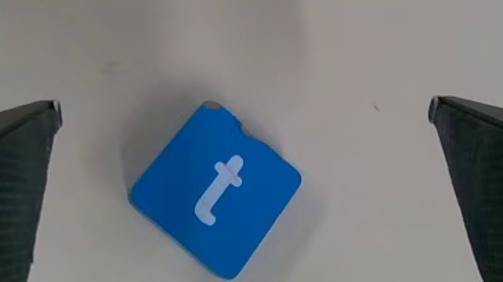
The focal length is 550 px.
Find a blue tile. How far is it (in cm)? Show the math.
Location: (219, 188)
Endpoints: (167, 147), (267, 231)
Size in the image = √((267 − 167)² + (231 − 147)²) = 131 px
Actual size ≈ 3.2 cm
Distance from the camera = focal length × actual size / size in the image = 550 × 3.2 / 131 = 13.4 cm
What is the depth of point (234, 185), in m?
0.132
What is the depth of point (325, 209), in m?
0.147
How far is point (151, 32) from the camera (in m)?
0.154
